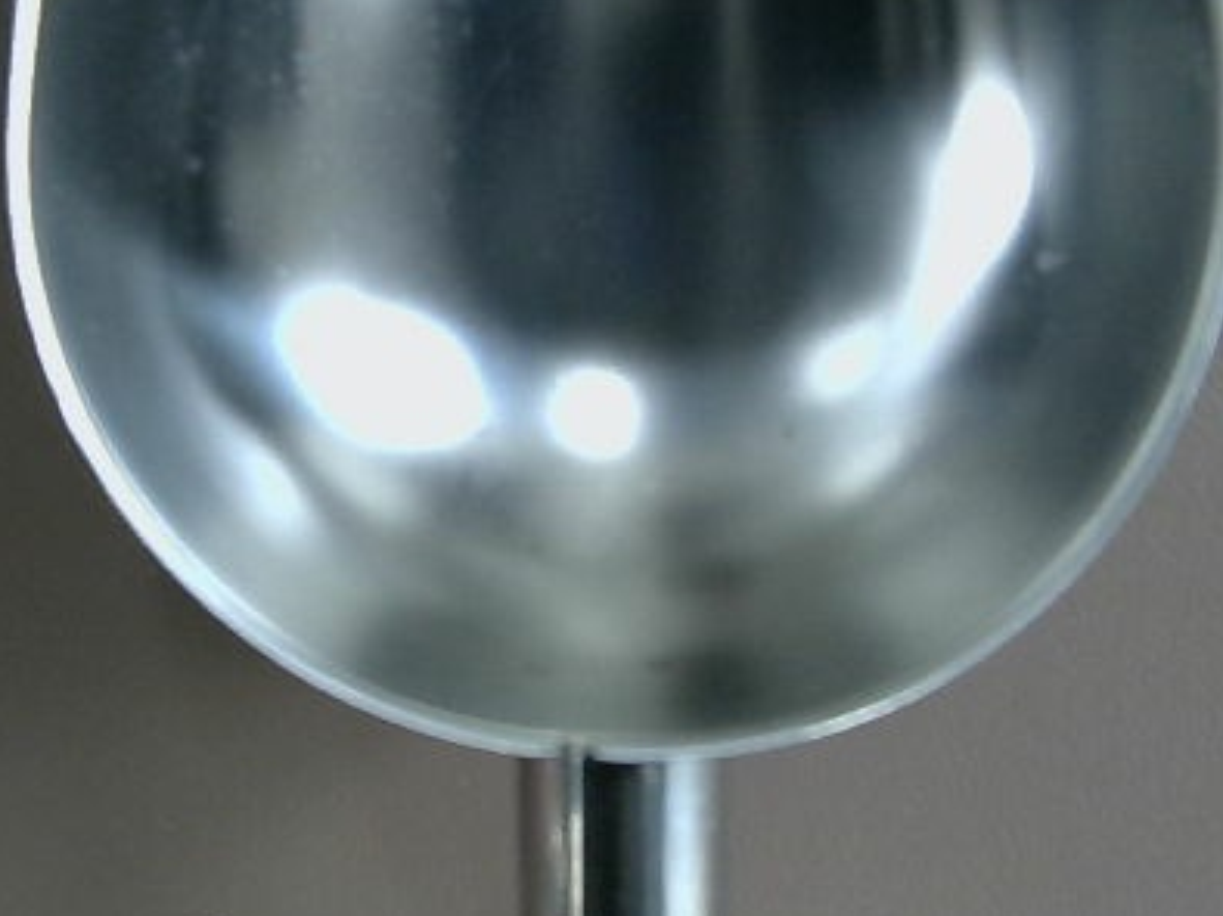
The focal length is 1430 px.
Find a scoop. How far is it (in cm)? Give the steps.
Pixel: (628, 181)
Edges: (94, 462), (1159, 462)
Span in the image = 1159 - 94 = 1065 px
Real span ≈ 9.6 cm
Distance from the camera = focal length · real span / span in the image = 1430 · 9.6 / 1065 = 12.9 cm
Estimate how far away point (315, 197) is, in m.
0.138
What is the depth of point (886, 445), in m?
0.136
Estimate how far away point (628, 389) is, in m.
0.139
